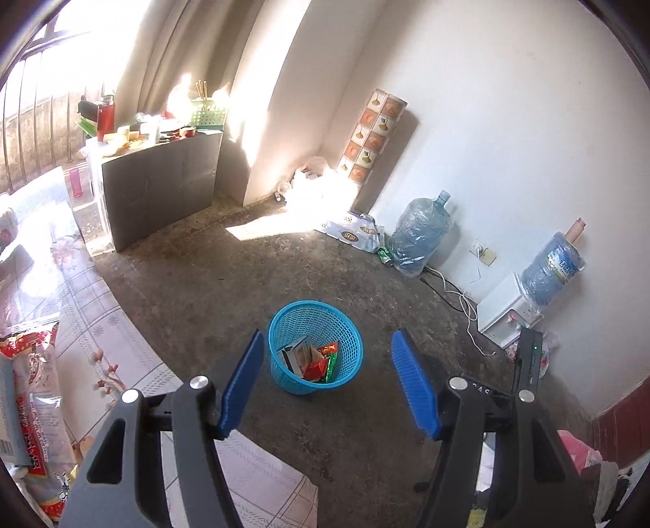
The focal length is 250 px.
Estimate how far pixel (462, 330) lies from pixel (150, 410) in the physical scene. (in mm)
Approx. 1450 mm.
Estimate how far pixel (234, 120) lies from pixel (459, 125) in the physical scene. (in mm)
Approx. 1160 mm.
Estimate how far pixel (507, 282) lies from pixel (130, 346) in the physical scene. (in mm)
Approx. 1642 mm.
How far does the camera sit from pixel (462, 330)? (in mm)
Approx. 1221 mm.
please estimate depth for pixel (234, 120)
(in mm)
Approx. 994 mm.
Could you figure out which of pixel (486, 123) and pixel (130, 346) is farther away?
Pixel (486, 123).
